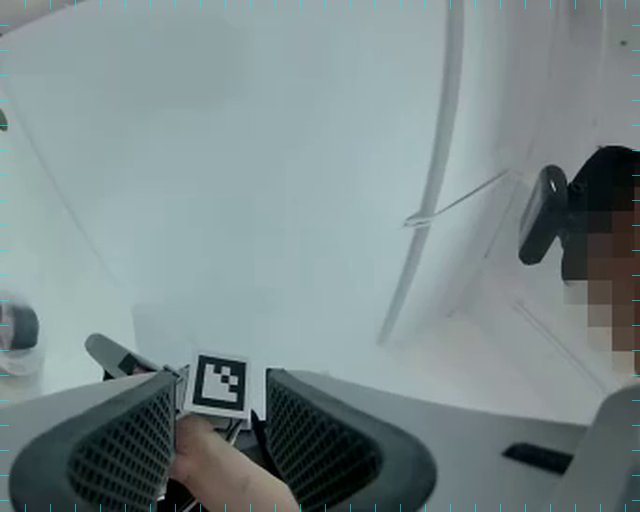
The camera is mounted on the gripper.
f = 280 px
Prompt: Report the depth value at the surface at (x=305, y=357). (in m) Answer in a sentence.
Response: That's 1.88 m.

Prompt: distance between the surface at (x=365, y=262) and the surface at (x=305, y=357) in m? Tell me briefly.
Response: Around 0.80 m.

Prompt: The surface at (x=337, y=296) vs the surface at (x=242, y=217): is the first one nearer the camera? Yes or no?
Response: no

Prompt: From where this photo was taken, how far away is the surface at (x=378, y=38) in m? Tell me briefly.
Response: 0.80 m, roughly.

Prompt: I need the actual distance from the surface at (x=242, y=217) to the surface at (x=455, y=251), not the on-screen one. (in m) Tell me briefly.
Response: approx 1.63 m

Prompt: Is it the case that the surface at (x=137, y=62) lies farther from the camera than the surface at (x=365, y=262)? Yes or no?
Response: no

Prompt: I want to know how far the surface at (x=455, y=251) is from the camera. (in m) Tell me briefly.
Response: 2.01 m, roughly.

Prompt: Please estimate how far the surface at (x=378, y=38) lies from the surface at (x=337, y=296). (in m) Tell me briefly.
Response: Best guess: 1.20 m.

